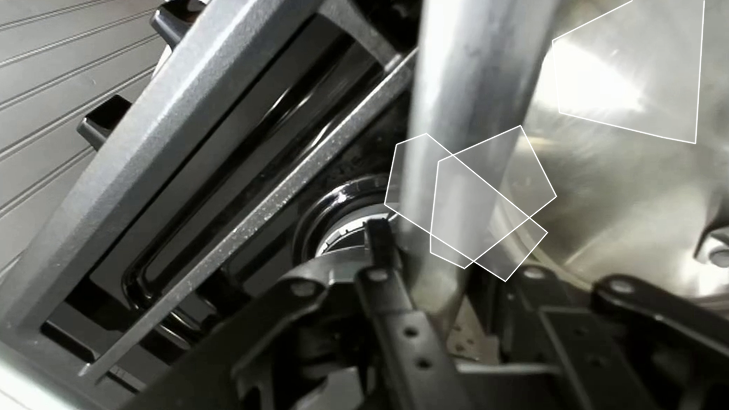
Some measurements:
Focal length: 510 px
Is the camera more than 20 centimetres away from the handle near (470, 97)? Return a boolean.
False
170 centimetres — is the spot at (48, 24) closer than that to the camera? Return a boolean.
True
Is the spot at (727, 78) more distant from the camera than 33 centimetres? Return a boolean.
False
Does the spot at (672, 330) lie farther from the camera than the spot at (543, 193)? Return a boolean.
False
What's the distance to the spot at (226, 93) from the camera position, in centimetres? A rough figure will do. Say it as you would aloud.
Twenty-three centimetres
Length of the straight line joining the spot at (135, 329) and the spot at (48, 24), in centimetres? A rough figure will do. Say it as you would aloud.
Sixty centimetres
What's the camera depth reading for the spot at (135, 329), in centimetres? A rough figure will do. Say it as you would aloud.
Thirty-one centimetres
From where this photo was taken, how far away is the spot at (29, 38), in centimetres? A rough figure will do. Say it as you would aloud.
Sixty-six centimetres
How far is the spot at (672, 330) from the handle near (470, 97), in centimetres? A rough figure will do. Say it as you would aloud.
Six centimetres
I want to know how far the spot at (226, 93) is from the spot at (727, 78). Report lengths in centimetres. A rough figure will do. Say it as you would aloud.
Twenty centimetres
